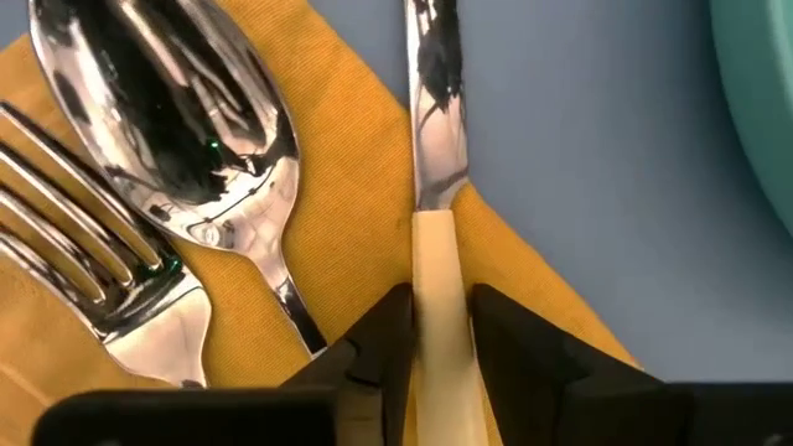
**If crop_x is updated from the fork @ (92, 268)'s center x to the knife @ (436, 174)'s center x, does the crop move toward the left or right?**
right

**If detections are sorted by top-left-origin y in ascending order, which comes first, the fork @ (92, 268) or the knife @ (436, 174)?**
the knife

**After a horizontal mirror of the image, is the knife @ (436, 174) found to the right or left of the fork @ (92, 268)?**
left

